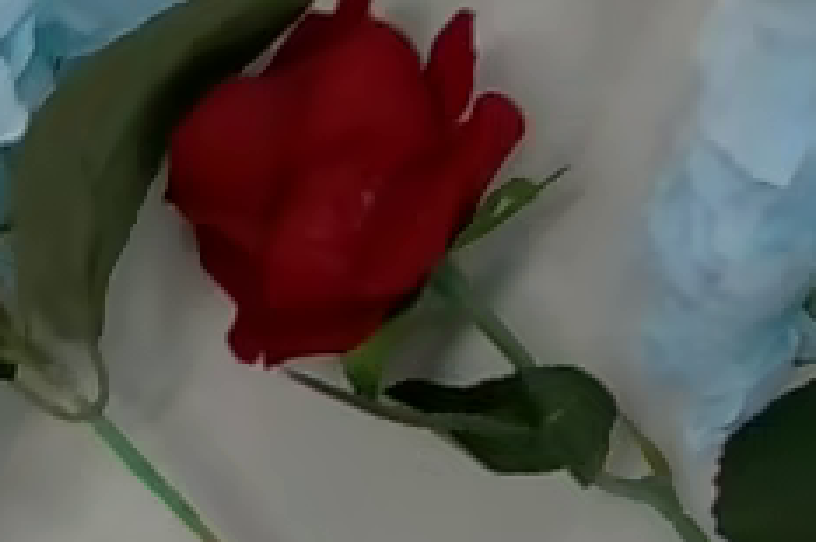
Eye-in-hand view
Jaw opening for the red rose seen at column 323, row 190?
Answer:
That'd be about 8.0 cm.
